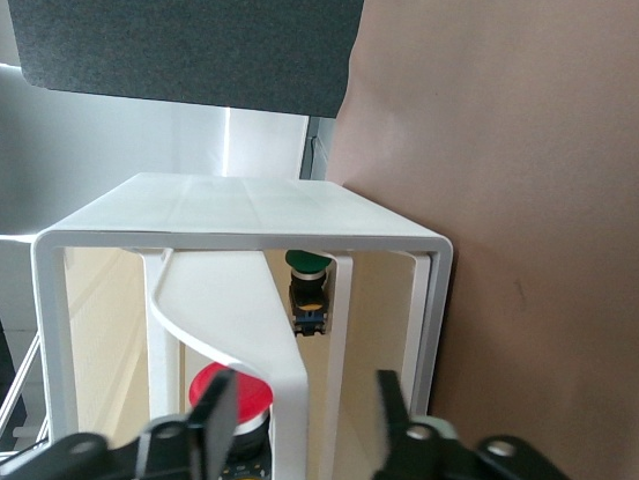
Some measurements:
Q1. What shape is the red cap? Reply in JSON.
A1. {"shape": "round"}

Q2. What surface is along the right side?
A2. A plain, smooth brownish-pink surface fills the right side.

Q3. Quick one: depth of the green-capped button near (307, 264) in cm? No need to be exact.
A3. about 36 cm

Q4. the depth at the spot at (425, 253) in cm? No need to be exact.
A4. about 35 cm

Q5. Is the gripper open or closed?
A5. The gripper is open, with a gap between its two dark fingers.

